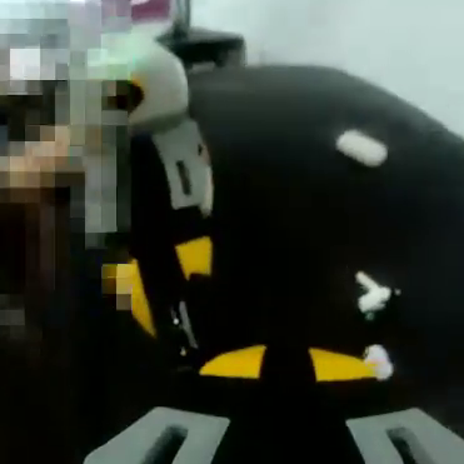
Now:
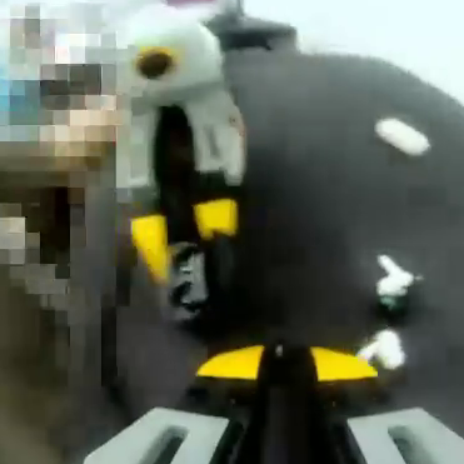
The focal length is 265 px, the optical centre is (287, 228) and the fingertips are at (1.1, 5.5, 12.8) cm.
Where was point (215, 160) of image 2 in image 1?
[189, 196]
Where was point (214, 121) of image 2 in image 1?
[184, 154]
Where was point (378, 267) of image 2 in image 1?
[356, 284]
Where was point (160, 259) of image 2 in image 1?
[143, 306]
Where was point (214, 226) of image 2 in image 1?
[196, 268]
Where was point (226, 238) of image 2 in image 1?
[207, 278]
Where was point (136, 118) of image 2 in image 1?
[106, 151]
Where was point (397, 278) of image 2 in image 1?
[376, 294]
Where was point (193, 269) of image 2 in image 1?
[182, 319]
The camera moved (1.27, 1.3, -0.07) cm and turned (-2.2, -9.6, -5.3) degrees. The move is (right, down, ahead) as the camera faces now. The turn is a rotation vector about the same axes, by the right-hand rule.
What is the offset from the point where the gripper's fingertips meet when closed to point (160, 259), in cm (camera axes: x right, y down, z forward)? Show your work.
Same point in image 1: (143, 306)
Lens distortion: too large to triangulate
Depth by eye ≈ 14.2 cm
Right of the camera ≈ -7.5 cm
Down from the camera ≈ 1.8 cm
Offset = (right, down, depth) - fingertips = (-7.5, 1.8, 14.2) - (1.1, 5.5, 12.8) = (-8.6, -3.7, 1.4) cm
Between the fingers? no
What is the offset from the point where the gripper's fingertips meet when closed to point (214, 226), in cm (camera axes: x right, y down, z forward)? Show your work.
Same point in image 1: (196, 268)
Lens distortion: too large to triangulate
Depth by eye ≈ 14.7 cm
Right of the camera ≈ -4.2 cm
Down from the camera ≈ -0.1 cm
Offset = (right, down, depth) - fingertips = (-4.2, -0.1, 14.7) - (1.1, 5.5, 12.8) = (-5.3, -5.6, 1.9) cm
Between the fingers? no
